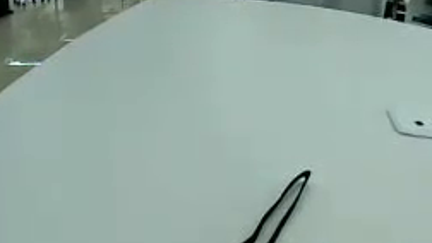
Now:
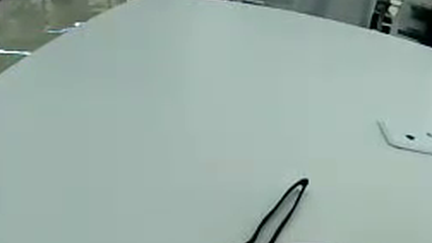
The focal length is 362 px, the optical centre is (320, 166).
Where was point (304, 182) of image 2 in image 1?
[306, 174]
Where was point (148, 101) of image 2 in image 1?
[155, 103]
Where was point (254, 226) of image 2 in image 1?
[256, 221]
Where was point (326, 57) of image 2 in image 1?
[336, 48]
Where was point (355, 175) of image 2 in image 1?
[364, 165]
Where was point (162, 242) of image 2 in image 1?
[166, 240]
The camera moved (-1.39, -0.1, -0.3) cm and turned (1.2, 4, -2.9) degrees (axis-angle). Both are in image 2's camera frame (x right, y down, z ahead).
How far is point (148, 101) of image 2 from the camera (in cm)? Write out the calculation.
Same point in image 1: (155, 103)
Lens distortion: too large to triangulate
Depth by eye ≈ 30.6 cm
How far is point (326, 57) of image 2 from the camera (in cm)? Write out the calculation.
Same point in image 1: (336, 48)
Lens distortion: too large to triangulate
Depth by eye ≈ 55.8 cm
